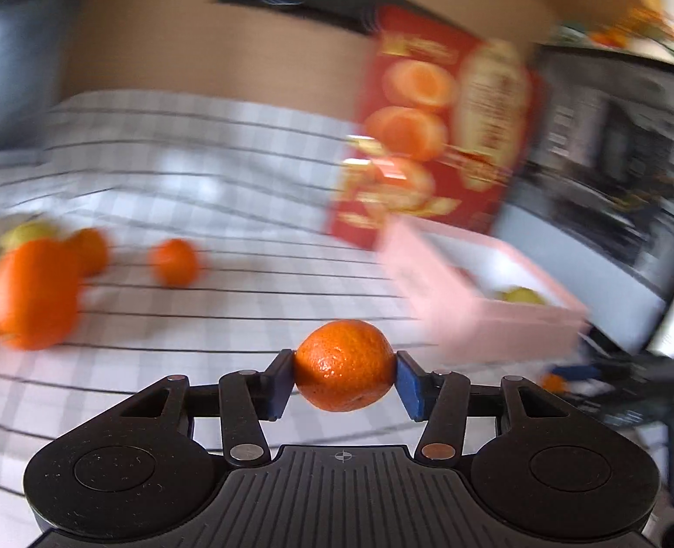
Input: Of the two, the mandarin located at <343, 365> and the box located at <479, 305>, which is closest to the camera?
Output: the mandarin
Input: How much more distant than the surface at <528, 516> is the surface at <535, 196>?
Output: 0.45 m
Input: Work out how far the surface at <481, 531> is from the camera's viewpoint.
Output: 0.04 m
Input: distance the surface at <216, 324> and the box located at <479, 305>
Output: 0.21 m
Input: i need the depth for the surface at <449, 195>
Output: 0.42 m
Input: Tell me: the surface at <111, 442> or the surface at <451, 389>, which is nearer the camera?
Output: the surface at <111, 442>
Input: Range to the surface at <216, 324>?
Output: 0.24 m
